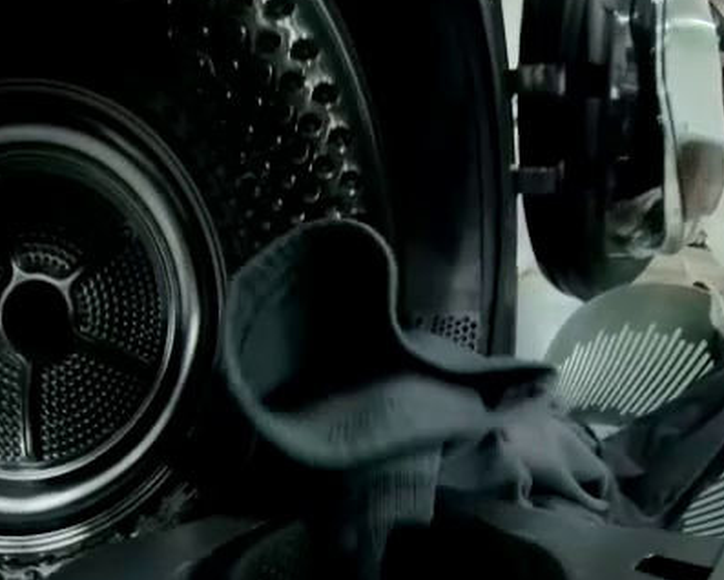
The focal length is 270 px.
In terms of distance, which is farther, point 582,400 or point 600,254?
point 582,400

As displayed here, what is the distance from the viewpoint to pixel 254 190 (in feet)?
1.208

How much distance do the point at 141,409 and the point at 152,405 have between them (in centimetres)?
1.8

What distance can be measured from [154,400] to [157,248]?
233mm

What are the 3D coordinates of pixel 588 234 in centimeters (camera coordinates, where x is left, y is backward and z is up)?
(-18.9, -19.9, 5.6)

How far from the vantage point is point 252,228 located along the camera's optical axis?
403mm

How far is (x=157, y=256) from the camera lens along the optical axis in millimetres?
378

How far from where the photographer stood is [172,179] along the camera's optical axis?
37.1 cm

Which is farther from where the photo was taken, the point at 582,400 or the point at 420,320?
the point at 582,400

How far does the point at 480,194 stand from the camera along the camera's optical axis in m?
0.176

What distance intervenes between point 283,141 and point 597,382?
531mm

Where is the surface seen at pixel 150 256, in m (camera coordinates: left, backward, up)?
(0.319, -0.369, 0.065)

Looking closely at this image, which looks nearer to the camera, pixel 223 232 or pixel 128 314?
pixel 128 314

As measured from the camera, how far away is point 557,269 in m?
0.234

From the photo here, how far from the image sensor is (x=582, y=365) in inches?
11.73

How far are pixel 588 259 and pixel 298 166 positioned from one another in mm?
318

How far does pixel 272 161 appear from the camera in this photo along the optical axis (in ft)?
1.081

